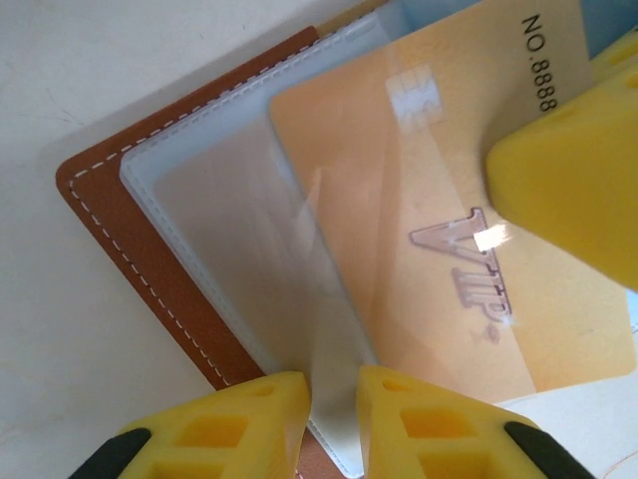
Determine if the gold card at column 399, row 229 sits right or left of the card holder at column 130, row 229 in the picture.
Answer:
right
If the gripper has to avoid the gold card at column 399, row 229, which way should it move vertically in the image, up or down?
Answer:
down
